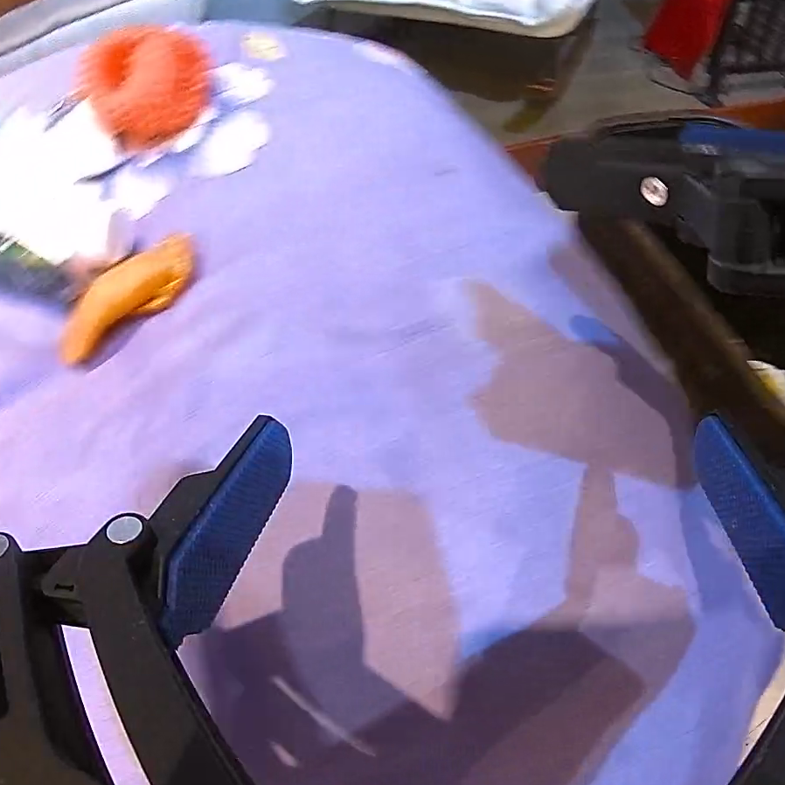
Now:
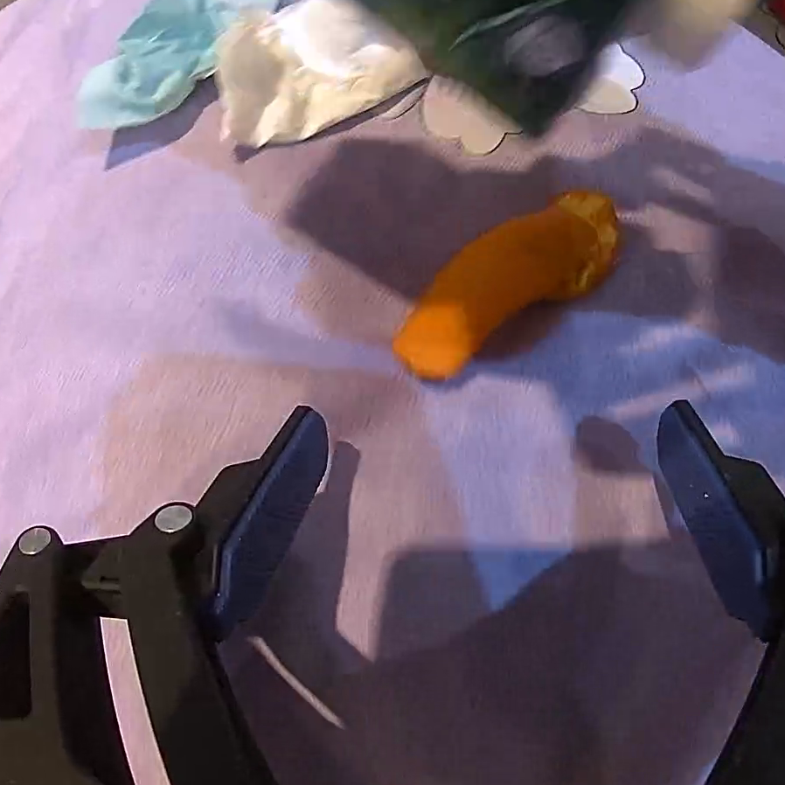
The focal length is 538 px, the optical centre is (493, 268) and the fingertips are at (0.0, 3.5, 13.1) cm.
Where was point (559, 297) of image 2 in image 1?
[139, 313]
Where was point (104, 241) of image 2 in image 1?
out of view
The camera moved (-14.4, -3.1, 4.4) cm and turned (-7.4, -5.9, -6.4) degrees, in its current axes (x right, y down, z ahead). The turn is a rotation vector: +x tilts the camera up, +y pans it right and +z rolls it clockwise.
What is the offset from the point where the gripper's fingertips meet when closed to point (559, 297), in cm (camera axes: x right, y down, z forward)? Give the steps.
Match in image 1: (139, 313)
Lens distortion: too large to triangulate
Depth ≈ 15.0 cm
Right of the camera = (x − centre x) × depth / focal length = (559 − 493) × 15.0 / 538 = 1.8 cm
Down from the camera = (y − centre y) × depth / focal length = (297 − 268) × 15.0 / 538 = 0.8 cm
Offset = (right, down, depth) − fingertips = (1.8, 0.8, 15.0) − (0.0, 3.5, 13.1) = (1.8, -2.7, 1.9) cm
Between the fingers? no
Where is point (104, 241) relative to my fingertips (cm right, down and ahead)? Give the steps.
Match in image 1: out of view, so can't triangulate
Depth ≈ 14.6 cm
Right of the camera ≈ -13.1 cm
Down from the camera ≈ -0.9 cm
Offset = (right, down, depth) − fingertips = (-13.1, -0.9, 14.6) − (0.0, 3.5, 13.1) = (-13.1, -4.4, 1.5) cm
Between the fingers? no
